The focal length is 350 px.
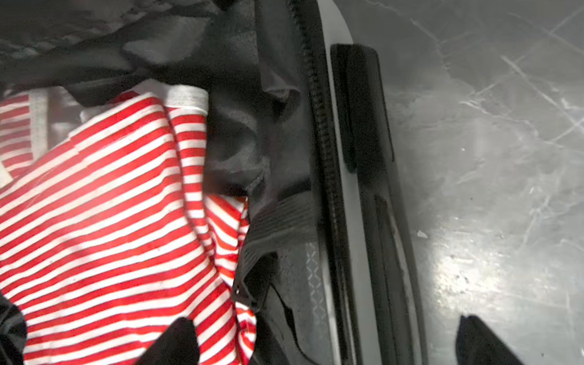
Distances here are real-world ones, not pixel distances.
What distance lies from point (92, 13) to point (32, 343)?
211 millimetres

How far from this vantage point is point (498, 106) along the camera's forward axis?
0.171m

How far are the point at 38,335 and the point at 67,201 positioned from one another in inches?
3.62

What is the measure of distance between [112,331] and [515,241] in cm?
24.0

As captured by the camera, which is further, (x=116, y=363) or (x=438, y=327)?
(x=116, y=363)

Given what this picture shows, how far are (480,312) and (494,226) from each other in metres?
0.049

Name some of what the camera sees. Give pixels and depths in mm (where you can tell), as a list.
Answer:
- shirt (105, 233): 221 mm
- luggage (341, 212)

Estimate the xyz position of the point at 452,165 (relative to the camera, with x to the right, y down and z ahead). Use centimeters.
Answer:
(9.0, -1.0, 18.8)

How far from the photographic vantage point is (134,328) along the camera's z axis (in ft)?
0.742

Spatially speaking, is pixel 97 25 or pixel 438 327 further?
pixel 438 327

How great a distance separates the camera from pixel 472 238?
193mm

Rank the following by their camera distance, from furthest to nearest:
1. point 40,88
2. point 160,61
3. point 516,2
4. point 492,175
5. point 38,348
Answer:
point 38,348 → point 40,88 → point 160,61 → point 492,175 → point 516,2

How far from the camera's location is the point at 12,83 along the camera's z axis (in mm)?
225

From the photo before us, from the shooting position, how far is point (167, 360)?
0.300ft

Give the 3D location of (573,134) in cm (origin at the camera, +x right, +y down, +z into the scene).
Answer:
(14.2, -2.3, 16.1)

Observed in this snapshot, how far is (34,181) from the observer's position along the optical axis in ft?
0.753

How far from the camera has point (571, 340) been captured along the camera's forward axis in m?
0.186

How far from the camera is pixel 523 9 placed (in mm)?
156
